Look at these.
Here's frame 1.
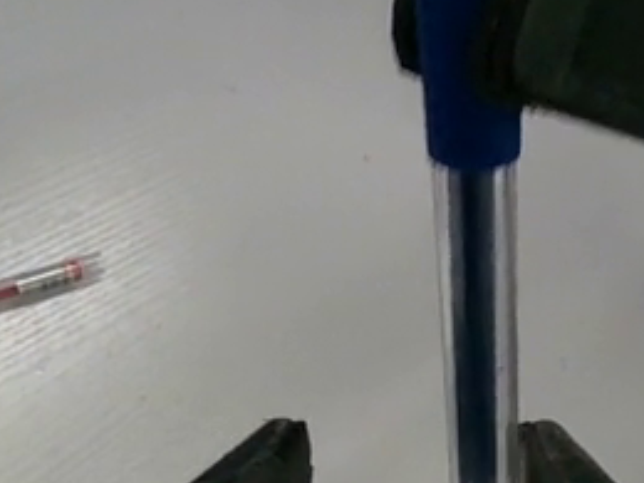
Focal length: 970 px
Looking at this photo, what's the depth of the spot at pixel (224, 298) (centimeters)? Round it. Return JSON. {"answer_cm": 42}
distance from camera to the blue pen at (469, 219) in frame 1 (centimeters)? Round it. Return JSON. {"answer_cm": 10}
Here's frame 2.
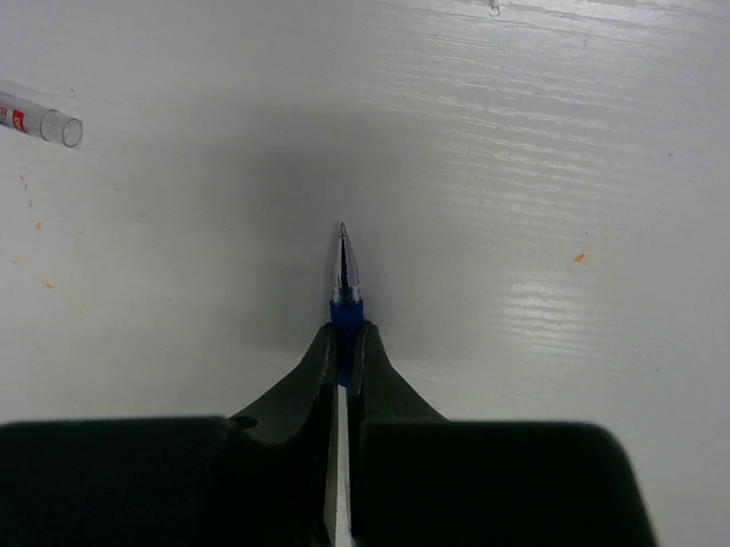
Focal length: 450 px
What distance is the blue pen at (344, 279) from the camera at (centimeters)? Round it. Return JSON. {"answer_cm": 14}
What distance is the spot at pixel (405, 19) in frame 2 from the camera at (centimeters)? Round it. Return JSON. {"answer_cm": 12}
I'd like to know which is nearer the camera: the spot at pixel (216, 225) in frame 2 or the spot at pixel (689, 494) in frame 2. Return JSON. {"answer": "spot at pixel (216, 225) in frame 2"}
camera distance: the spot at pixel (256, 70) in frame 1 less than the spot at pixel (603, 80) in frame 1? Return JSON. {"answer": false}
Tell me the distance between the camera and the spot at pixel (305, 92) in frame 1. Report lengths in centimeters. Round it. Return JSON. {"answer_cm": 50}
